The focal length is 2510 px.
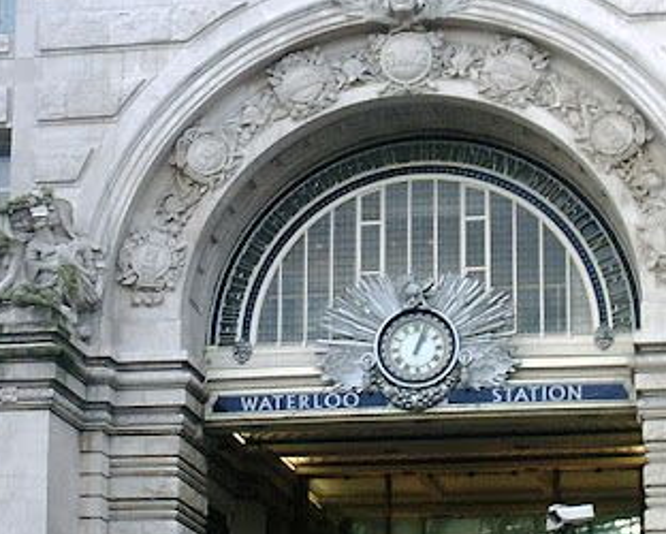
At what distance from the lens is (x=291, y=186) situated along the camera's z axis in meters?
36.9

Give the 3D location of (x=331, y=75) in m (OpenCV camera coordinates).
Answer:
(-0.01, -2.73, 35.89)

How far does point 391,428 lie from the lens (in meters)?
36.9

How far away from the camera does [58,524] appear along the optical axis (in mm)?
34007

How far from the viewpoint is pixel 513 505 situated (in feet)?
134

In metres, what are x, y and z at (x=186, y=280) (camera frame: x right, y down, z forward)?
(-2.08, 0.20, 35.83)

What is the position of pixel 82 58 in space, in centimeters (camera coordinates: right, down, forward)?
(-363, -302, 3647)

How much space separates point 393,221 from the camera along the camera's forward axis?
36552 millimetres

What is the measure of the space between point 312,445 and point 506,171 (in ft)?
18.1

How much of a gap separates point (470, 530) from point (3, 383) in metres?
10.3

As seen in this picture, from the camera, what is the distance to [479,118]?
36.0 m

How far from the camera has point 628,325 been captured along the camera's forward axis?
35451mm

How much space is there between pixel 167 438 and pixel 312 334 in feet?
8.78

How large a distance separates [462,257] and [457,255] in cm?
8

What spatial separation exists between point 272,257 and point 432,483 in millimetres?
5974

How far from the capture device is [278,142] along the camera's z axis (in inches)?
1413

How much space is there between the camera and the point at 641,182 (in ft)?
114

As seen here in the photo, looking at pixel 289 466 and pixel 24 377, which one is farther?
pixel 289 466

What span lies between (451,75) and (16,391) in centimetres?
759
